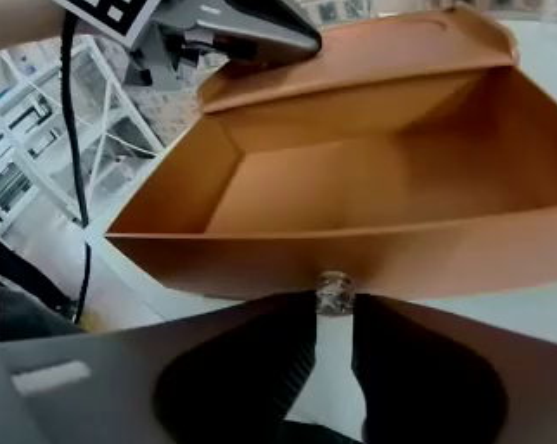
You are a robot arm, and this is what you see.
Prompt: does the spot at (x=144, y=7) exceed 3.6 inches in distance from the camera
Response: Yes.

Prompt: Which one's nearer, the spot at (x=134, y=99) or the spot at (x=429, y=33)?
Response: The spot at (x=429, y=33).

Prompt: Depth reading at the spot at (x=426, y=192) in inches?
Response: 6.0 inches.

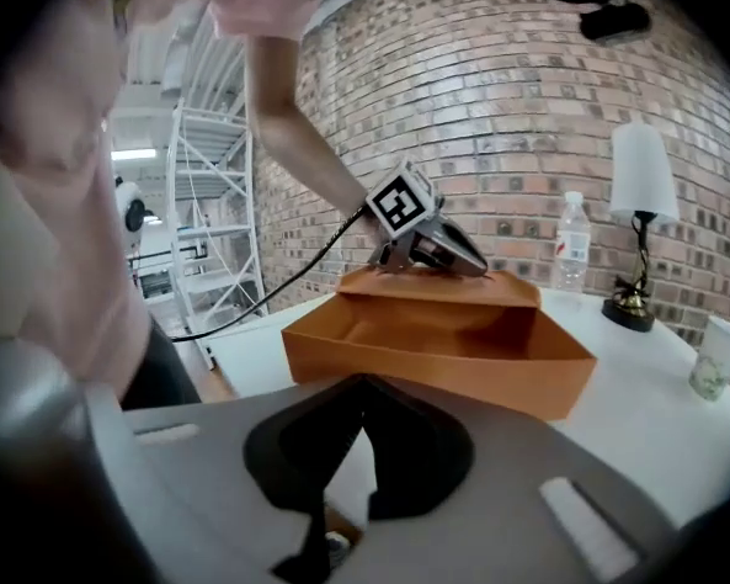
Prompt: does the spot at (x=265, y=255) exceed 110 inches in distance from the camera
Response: No.

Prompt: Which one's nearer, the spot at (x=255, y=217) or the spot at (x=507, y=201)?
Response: The spot at (x=507, y=201).

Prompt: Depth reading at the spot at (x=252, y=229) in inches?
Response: 49.5 inches.

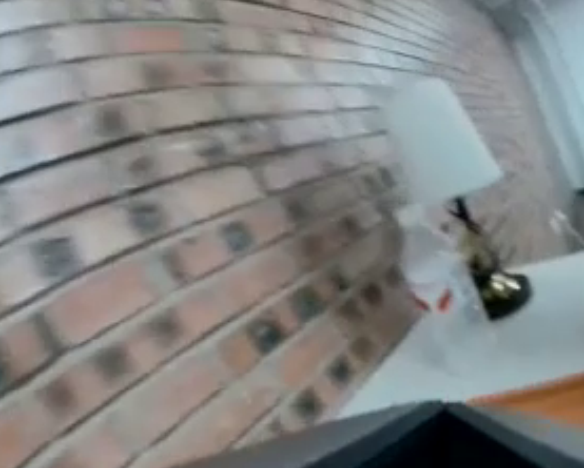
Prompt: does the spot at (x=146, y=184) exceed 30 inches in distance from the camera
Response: No.

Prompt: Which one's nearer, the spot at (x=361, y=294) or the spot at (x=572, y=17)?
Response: The spot at (x=361, y=294).

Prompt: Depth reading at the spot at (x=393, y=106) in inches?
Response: 17.2 inches.

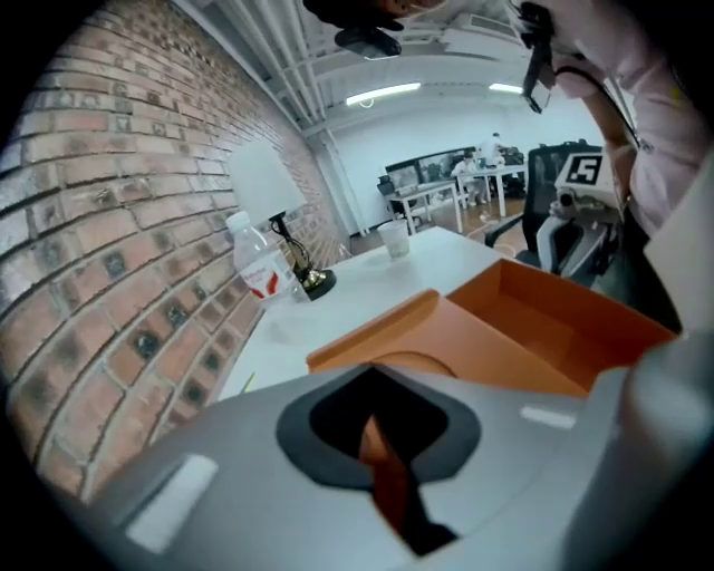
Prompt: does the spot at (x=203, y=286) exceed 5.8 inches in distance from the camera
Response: Yes.

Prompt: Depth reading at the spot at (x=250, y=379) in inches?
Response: 9.6 inches.

